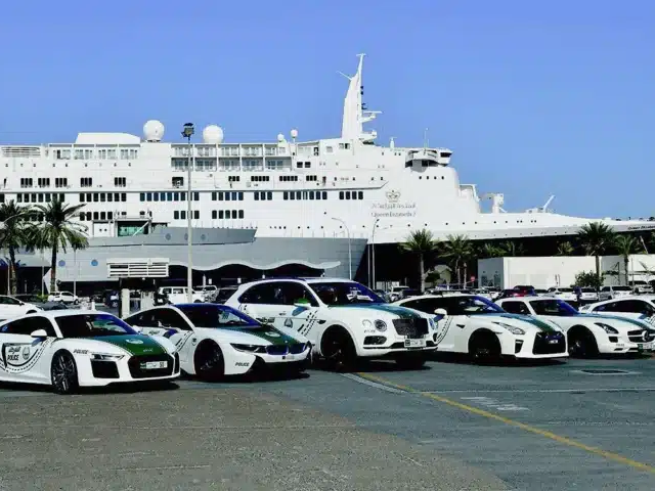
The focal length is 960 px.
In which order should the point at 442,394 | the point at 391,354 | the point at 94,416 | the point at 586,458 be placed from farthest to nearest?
1. the point at 391,354
2. the point at 442,394
3. the point at 94,416
4. the point at 586,458

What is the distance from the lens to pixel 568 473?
7.34 m

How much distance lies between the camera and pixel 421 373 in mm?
16485

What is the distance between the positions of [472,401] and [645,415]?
2.29m

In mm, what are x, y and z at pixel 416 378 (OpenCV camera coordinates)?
(1441, 2174, 15543)

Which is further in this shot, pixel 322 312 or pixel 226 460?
pixel 322 312

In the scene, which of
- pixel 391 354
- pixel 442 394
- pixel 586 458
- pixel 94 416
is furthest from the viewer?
pixel 391 354

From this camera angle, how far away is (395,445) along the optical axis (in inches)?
345

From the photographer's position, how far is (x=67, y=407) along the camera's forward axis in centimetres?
1210

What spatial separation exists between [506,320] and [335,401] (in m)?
5.99

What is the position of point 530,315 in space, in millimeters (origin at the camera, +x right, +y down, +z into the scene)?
(4118, 1422, 19307)

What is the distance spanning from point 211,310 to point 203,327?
2.03ft

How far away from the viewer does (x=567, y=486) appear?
269 inches

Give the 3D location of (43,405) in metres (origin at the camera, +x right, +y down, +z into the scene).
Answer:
(-3.65, 2.06, 12.38)

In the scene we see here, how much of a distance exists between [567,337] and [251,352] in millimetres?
8022

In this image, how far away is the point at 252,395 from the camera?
1345 centimetres

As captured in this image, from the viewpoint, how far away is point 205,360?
51.2ft

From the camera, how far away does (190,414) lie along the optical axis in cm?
1122

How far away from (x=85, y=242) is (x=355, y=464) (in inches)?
2839

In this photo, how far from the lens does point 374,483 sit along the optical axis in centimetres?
701

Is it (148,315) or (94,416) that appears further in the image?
(148,315)

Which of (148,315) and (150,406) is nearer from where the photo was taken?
(150,406)

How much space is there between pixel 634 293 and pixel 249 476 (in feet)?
200
